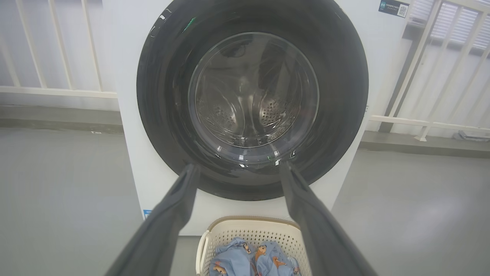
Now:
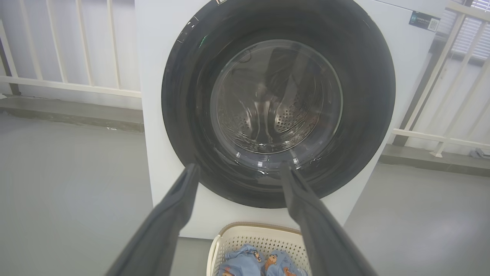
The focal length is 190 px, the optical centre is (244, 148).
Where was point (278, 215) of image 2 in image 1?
[265, 207]
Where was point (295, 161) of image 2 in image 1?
[276, 153]
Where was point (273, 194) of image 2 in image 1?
[259, 187]
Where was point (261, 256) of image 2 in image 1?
[250, 247]
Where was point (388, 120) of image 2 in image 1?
[363, 110]
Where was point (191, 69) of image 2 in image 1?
[166, 66]
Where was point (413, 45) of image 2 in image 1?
[384, 32]
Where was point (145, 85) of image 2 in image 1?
[120, 85]
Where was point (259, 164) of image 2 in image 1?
[240, 157]
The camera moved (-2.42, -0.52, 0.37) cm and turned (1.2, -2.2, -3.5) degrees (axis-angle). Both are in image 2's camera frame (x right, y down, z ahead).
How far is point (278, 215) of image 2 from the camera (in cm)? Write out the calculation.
Match in image 1: (265, 207)
Lens distortion: small
Without the rotation = (265, 207) rotated by (-1.2, 2.2, 3.5) degrees = (269, 213)
Parallax in x = 269 - 278 = -9 px, too small to triangulate
Depth ≈ 56.4 cm
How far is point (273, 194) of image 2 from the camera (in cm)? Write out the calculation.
Match in image 1: (259, 187)
Lens distortion: small
Without the rotation = (259, 187) rotated by (-1.2, 2.2, 3.5) degrees = (264, 192)
Parallax in x = 264 - 273 = -9 px, too small to triangulate
Depth ≈ 48.5 cm
